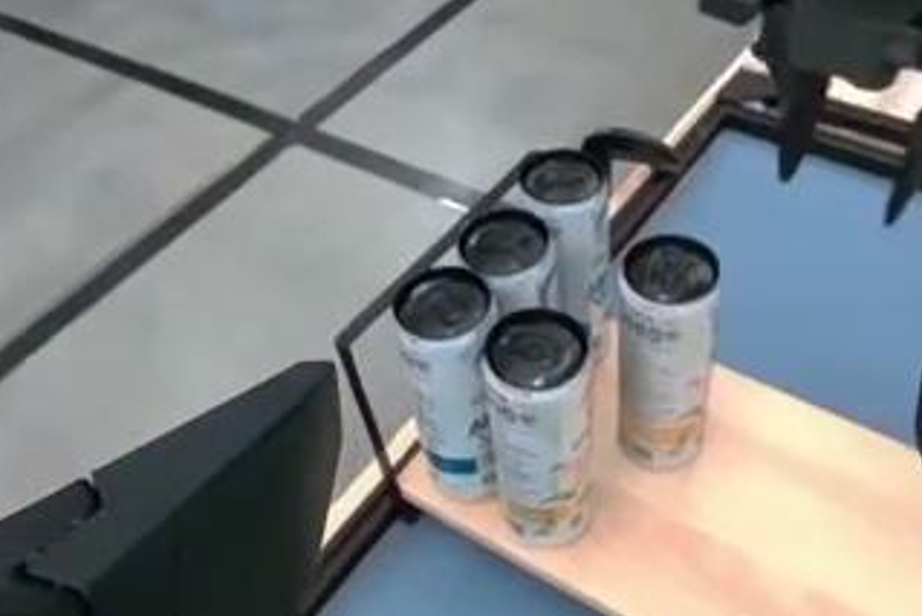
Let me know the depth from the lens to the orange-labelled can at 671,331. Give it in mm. 524mm
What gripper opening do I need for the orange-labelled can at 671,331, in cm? 5.5cm
